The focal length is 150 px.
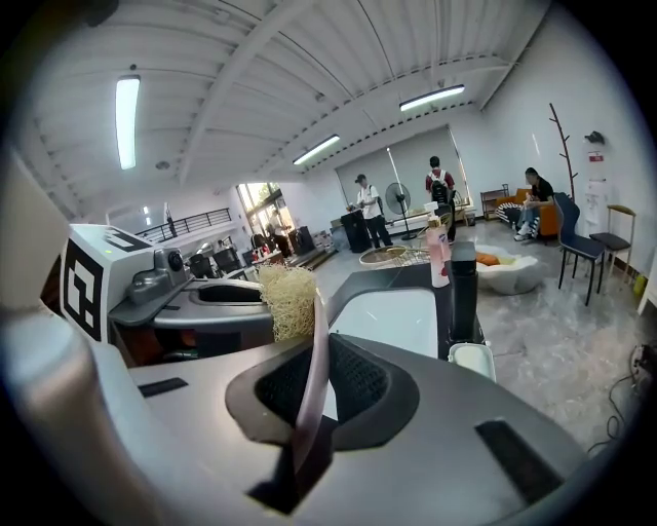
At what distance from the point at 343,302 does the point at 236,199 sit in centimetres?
671.8

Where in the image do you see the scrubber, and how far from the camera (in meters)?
(290,299), 0.105 meters

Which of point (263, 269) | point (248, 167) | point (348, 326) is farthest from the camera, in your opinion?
point (248, 167)

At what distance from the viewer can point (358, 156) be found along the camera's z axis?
4.029 meters

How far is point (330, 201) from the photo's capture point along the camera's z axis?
4945 mm

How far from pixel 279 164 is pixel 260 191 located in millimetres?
2394

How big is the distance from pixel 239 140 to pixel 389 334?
3.292m

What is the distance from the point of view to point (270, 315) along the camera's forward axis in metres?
0.095

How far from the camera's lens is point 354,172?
14.349ft

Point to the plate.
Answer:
(317, 374)

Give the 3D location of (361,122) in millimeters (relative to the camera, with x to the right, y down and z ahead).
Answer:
(746, -3073, 2777)

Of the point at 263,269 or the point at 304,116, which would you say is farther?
the point at 304,116

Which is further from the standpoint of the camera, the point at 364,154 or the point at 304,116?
the point at 364,154

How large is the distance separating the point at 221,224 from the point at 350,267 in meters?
5.898

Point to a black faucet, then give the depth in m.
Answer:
(463,292), 0.210 m

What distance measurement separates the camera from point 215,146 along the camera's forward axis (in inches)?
74.46

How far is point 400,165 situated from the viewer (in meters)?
3.696

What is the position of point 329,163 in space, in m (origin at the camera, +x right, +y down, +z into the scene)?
(0.014, -3.047, 4.478)

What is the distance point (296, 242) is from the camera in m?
5.073

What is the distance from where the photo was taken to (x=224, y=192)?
215.15 inches
